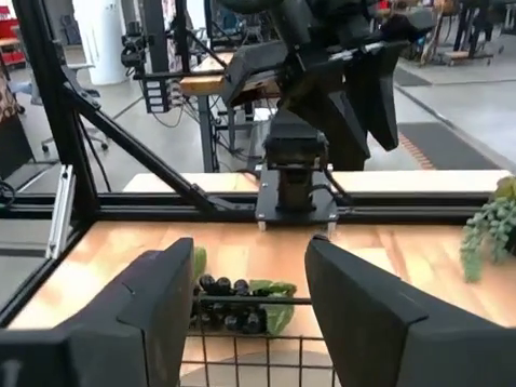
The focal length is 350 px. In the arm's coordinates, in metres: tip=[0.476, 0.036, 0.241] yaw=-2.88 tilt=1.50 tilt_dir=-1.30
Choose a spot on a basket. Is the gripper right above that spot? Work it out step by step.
Basket: pixel (281, 368)
Where the gripper would land: below the image
Offset right in the image ≈ 0.027 m
Offset up in the image ≈ 0.148 m
Image right, in the arm's axes = (cos(yaw), sin(yaw)) = (cos(-2.88), sin(-2.88)) = (-0.966, -0.259)
Image up, in the arm's axes = (-sin(yaw), cos(yaw)) = (0.259, -0.966)
Move = offset right · image right + offset up · image up = 0.027 · (-0.966, -0.259) + 0.148 · (0.259, -0.966) = (0.012, -0.150) m
Goal = tip + move = (0.476, 0.036) + (0.012, -0.150) = (0.488, -0.114) m
Length of the move = √(0.012² + (-0.150)²) = 0.150 m
Lined up (within 0.02 m)? 0.150 ≥ 0.02, so no
